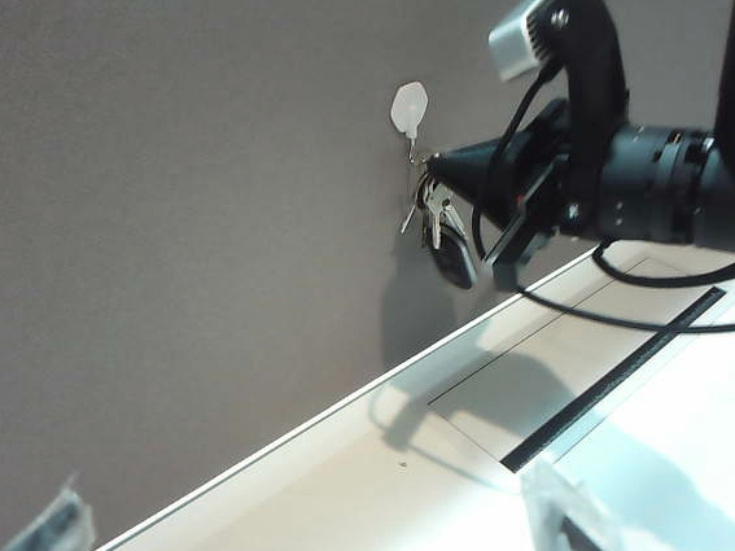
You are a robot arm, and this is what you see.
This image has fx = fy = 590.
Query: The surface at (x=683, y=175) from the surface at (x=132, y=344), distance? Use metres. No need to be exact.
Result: roughly 0.29 m
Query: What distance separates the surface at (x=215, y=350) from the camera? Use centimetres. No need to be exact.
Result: roughly 36 cm
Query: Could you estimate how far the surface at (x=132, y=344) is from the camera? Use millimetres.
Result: roughly 323 mm
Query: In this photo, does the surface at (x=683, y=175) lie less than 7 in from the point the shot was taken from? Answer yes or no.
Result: no
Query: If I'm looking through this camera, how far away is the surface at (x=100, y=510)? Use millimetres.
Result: roughly 361 mm
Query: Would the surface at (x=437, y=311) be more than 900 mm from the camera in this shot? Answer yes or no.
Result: no
